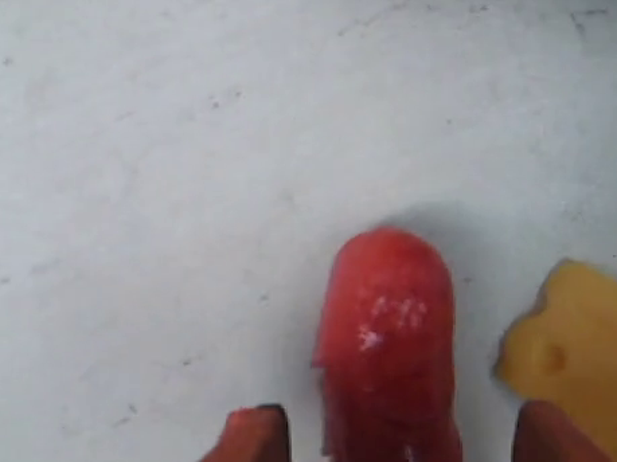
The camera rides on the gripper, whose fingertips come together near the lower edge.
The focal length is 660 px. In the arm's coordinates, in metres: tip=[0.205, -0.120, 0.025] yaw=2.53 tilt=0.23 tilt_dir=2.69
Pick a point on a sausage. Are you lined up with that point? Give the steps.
Sausage: at (391, 391)
Spot straight below the gripper: (396, 433)
Gap right in the picture ≈ 0.000 m
Gap up in the picture ≈ 0.009 m
Picture right, in the arm's axes = (cos(yaw), sin(yaw)) = (cos(2.53), sin(2.53)) = (-0.819, 0.574)
Picture up, in the arm's axes = (-sin(yaw), cos(yaw)) = (-0.574, -0.819)
Move = gap right · picture right + gap up · picture up = 0.000 · (-0.819, 0.574) + 0.009 · (-0.574, -0.819) = (-0.005, -0.007) m
Target = tip + move = (0.205, -0.120) + (-0.005, -0.007) = (0.200, -0.127) m
Distance to move = √((-0.005)² + (-0.007)²) = 0.009 m
Lined up (within 0.02 m)? 0.009 < 0.02, so yes
